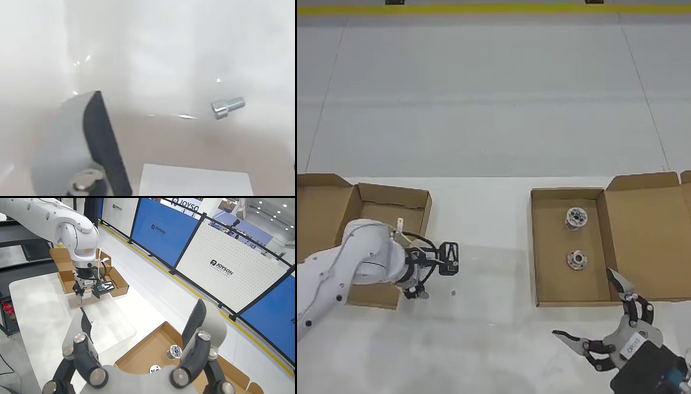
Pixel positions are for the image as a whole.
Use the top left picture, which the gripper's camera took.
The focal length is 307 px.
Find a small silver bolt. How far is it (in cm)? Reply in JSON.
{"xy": [229, 107], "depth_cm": 20.9}
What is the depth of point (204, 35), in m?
0.189
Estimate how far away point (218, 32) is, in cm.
18.8
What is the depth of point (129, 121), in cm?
21.2
